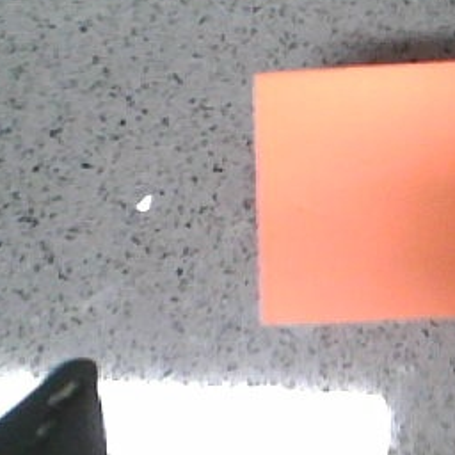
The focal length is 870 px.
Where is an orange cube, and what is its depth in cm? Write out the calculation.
Pixel: (384, 160)
Edge pixels: (379, 66), (391, 318)
Apparent size = sqrt((391 - 379)**2 + (318 - 66)**2) = 252 px
Actual size ~ 5.9 cm
Depth = focal length * actual size / apparent size = 870 * 5.9 / 252 = 20.4 cm
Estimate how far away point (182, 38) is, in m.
0.271
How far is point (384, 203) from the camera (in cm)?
20.5
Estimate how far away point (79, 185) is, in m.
0.272
